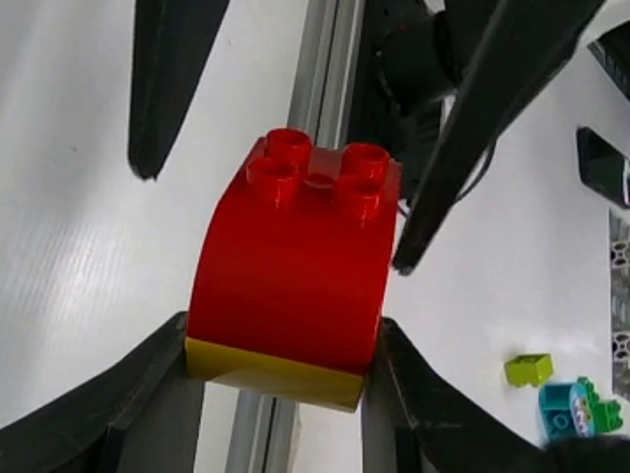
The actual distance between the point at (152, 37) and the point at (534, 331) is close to 619 millimetres.
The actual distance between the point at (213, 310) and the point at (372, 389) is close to 30 millimetres.
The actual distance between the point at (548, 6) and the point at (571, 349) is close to 686 millimetres.
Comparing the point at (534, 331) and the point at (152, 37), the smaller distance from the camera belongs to the point at (152, 37).
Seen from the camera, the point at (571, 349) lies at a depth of 748 millimetres.
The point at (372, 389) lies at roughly 114 millimetres from the camera.
